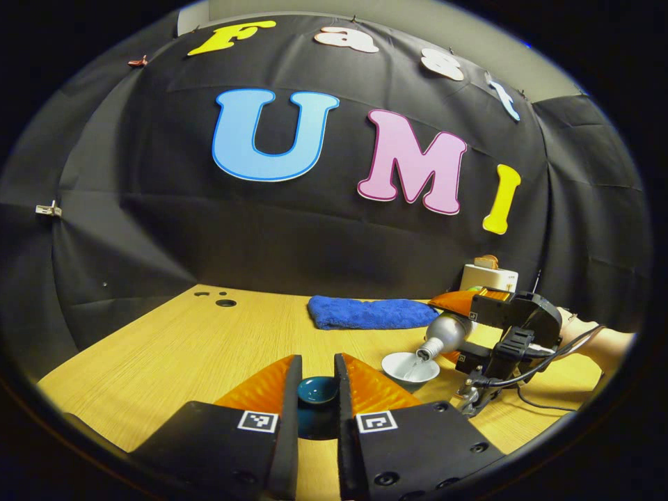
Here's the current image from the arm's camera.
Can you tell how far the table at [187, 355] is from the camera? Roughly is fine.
9 inches

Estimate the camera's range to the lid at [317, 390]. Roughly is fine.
4 inches

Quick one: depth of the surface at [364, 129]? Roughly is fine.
21 inches

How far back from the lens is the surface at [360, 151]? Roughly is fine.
21 inches

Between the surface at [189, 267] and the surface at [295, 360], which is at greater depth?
the surface at [189, 267]

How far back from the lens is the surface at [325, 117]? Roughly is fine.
19 inches

